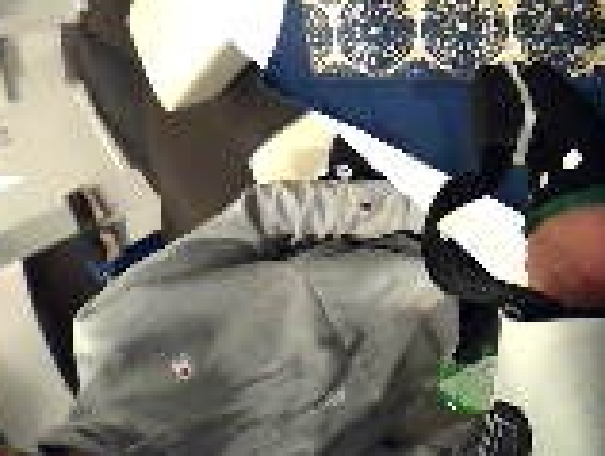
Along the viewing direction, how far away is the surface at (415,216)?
about 416 millimetres

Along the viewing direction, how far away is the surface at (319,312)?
about 396 millimetres

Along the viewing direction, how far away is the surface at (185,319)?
about 378 millimetres

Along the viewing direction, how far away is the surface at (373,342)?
about 401 millimetres

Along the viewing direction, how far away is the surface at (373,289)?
about 408 millimetres

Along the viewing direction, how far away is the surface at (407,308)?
about 416 millimetres

